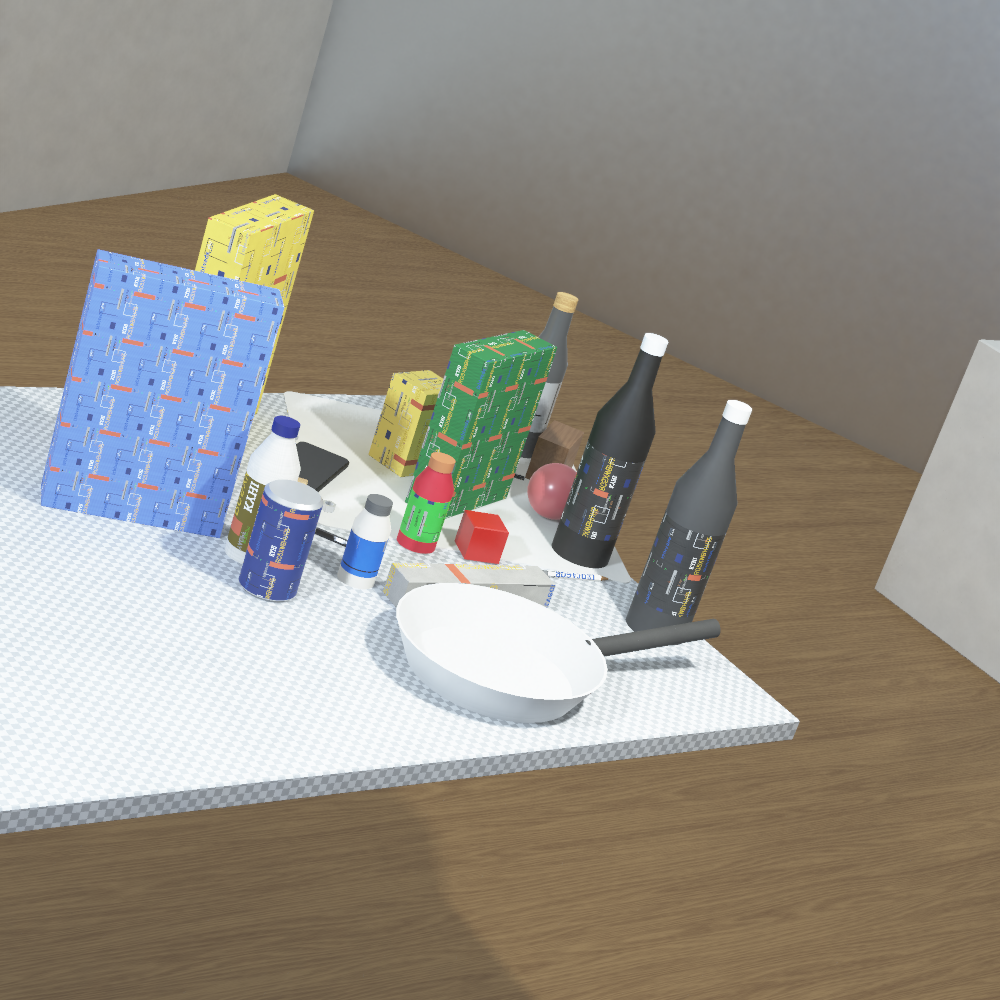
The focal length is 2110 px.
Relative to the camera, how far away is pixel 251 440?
8.809ft

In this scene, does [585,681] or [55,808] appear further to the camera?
[585,681]

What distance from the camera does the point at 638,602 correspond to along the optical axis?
2511mm

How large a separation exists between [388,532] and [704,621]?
0.378 metres

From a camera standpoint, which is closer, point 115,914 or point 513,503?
point 513,503

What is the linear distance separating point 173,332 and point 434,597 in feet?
1.348

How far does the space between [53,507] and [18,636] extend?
0.980 feet

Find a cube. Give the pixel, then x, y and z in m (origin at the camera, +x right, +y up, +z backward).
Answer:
[481,537], at (-0.022, -0.045, -2.543)

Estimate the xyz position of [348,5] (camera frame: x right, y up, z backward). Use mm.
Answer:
(-472, 1542, -6574)

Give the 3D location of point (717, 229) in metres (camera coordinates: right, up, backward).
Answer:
(0.634, 0.789, -6.146)

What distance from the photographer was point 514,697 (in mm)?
2187

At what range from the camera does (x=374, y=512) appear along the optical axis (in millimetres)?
2368

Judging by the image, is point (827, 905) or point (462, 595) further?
point (827, 905)

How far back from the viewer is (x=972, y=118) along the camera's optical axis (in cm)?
572.4

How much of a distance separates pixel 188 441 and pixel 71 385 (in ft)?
0.473

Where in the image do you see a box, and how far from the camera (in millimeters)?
(486,414), 2602 millimeters

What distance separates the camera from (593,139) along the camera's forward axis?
6.273 meters

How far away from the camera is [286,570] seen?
228.7 centimetres

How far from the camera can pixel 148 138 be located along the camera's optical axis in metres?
6.078
